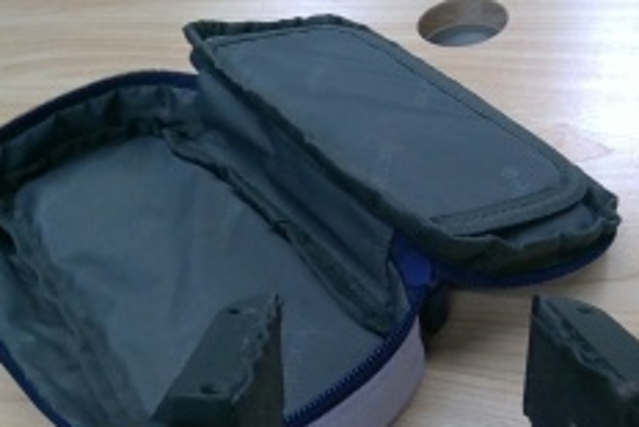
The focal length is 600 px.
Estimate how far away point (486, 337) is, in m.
0.215
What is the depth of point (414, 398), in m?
0.206
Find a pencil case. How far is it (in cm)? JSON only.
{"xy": [304, 172], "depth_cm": 24.0}
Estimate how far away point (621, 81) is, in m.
0.281
